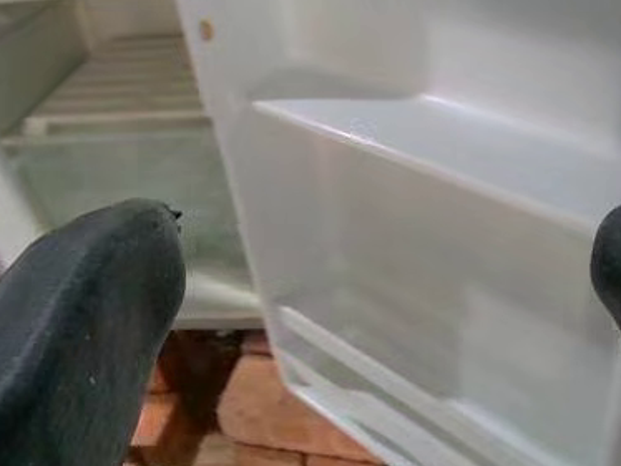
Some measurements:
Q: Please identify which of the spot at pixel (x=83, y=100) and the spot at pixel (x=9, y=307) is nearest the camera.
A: The spot at pixel (x=9, y=307)
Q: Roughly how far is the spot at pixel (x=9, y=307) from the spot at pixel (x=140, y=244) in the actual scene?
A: 20 mm
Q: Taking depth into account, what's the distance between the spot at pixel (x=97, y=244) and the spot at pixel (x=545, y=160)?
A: 349 mm
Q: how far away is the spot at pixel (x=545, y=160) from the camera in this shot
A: 383 mm
